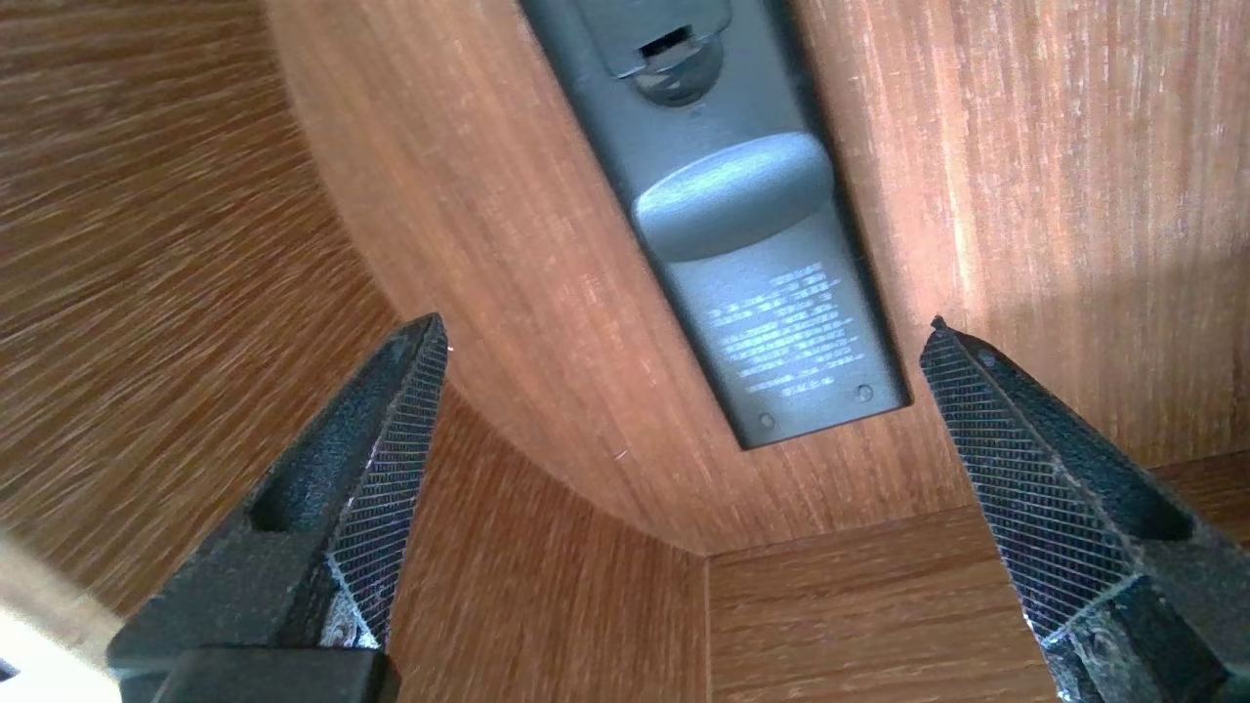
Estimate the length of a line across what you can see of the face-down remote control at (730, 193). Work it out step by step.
True size ≈ 4.7 cm
Opposite edges: (639, 239), (827, 146)
Size in pixels = √((827 - 639)² + (239 - 146)²) = 210 px
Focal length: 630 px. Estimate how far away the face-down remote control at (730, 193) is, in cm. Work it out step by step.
Depth = focal length · true size / size in pixels = 630 · 4.7 / 210 = 14.1 cm
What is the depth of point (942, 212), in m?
0.160
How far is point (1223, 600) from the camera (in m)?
0.061
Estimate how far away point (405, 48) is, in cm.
15.2
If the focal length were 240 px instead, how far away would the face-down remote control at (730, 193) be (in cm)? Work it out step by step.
Depth = focal length · true size / size in pixels = 240 · 4.7 / 210 = 5.4 cm
